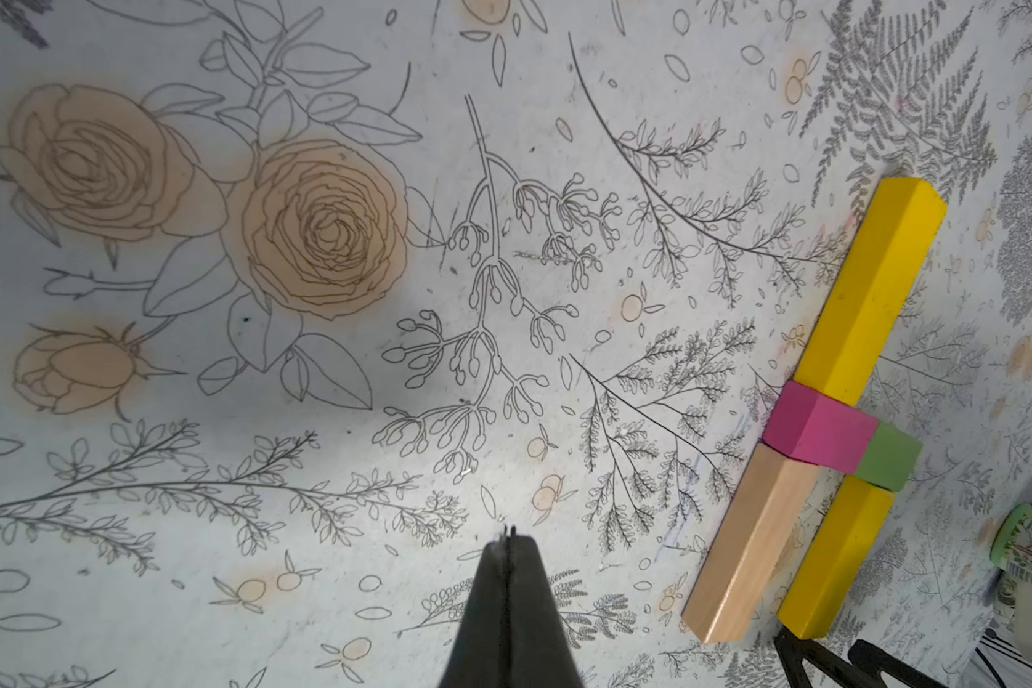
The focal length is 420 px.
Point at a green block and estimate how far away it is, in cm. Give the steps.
Location: (892, 453)
Edges: (877, 485), (902, 432)
Apparent span = √((902 − 877)² + (485 − 432)²) = 59 px
Actual span ≈ 3.1 cm
Depth = focal length × actual span ÷ apparent span = 420 × 3.1 ÷ 59 = 22.1 cm
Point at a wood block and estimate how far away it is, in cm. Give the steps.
Location: (777, 481)
Edges: (703, 643), (788, 458)
Apparent span = √((788 − 703)² + (643 − 458)²) = 204 px
Actual span ≈ 9.2 cm
Depth = focal length × actual span ÷ apparent span = 420 × 9.2 ÷ 204 = 18.9 cm
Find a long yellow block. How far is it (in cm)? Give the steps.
Location: (904, 217)
Edges: (840, 272), (904, 301)
Apparent span = √((904 − 840)² + (301 − 272)²) = 70 px
Actual span ≈ 3.1 cm
Depth = focal length × actual span ÷ apparent span = 420 × 3.1 ÷ 70 = 18.6 cm
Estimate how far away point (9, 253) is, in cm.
7.8
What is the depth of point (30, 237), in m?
0.08
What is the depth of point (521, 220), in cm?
11.9
